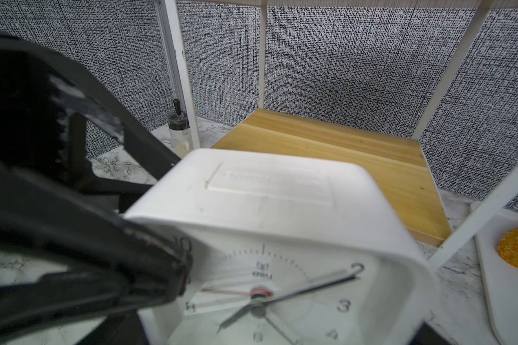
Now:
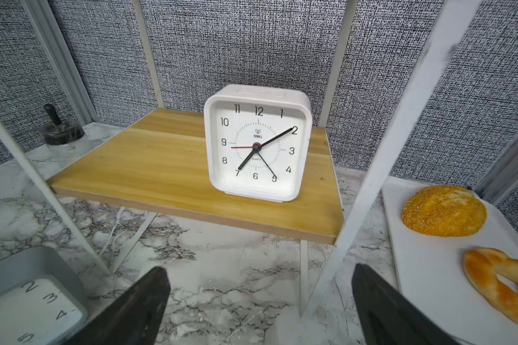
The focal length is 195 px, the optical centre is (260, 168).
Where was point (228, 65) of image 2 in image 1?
[312, 72]
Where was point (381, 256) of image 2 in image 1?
[468, 281]
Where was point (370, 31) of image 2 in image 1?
[482, 43]
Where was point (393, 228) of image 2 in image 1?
[484, 257]
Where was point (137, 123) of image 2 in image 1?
[246, 119]
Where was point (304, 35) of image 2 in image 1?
[399, 46]
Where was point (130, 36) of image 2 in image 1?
[229, 45]
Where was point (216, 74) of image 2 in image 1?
[299, 80]
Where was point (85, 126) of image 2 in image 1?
hidden
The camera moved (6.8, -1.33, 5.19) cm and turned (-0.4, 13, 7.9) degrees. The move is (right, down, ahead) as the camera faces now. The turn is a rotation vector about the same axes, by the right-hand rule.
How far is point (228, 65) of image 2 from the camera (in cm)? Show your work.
Match in image 1: (312, 72)
Lens distortion: small, but non-square pixels can throw off triangulation
Depth ~ 50.2 cm
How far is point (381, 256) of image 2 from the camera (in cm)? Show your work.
Match in image 1: (468, 281)
Lens distortion: small, but non-square pixels can throw off triangulation
Depth ~ 33.0 cm
